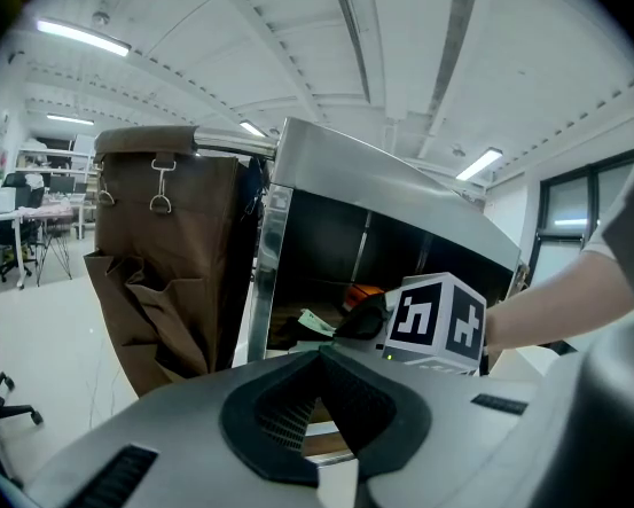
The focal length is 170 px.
range to the brown cloth bag located at <165, 263>	18 cm
the spot at <300, 210> distance to camera	62 cm
depth to the spot at <370, 223>	70 cm
